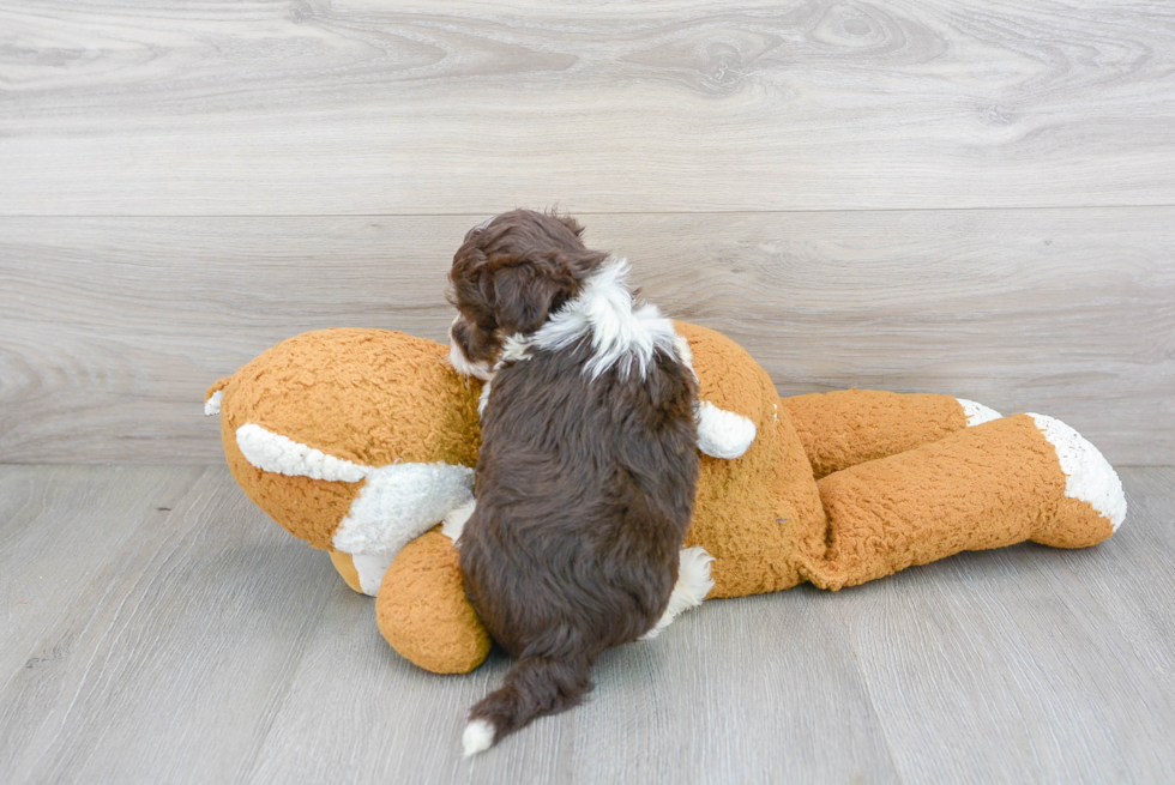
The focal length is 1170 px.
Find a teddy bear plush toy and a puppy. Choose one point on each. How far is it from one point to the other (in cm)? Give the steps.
Teddy bear plush toy: at (752, 509), depth: about 77.3 cm
Puppy: at (565, 459), depth: about 67.5 cm
Difference in the image plane: about 12.8 cm
Depth difference = 77.3 - 67.5 = 9.8 cm
Total distance = sqrt(difference in the image plane^2 + depth difference^2) = sqrt(12.8^2 + 9.8^2) = 16.1 cm
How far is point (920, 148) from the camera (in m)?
0.887
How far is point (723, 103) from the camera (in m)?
0.877
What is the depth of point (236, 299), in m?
0.945
